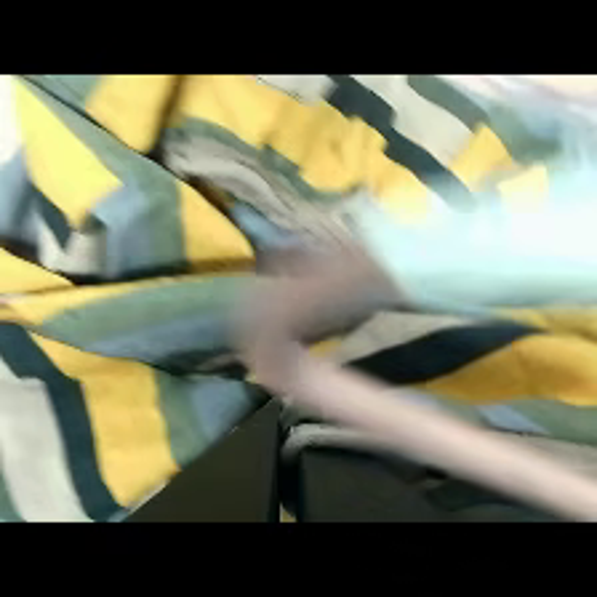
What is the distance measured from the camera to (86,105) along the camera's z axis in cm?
27.8

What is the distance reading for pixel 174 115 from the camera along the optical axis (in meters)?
0.281

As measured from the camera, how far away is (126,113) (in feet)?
0.910

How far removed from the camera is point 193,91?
280 millimetres
